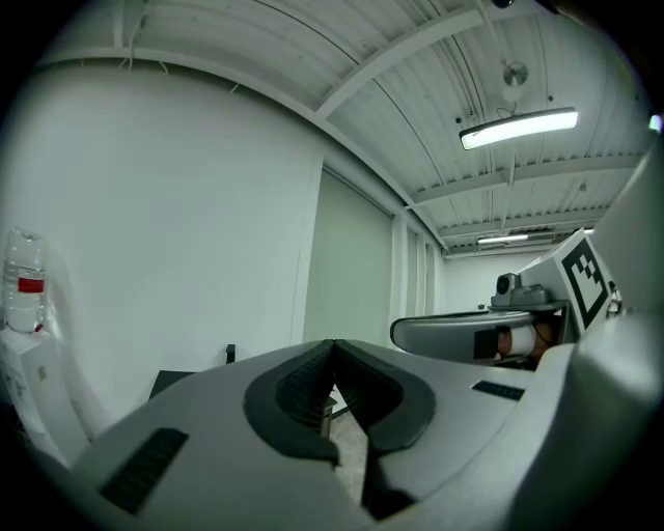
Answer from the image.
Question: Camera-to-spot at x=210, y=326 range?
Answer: 0.71m

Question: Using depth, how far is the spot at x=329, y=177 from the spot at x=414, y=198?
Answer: 1.59m

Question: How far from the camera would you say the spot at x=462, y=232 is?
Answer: 3.10m

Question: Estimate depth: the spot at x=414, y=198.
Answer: 2.35m

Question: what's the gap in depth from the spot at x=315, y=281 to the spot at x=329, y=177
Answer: 0.21m

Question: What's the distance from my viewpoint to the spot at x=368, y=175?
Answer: 1.84m

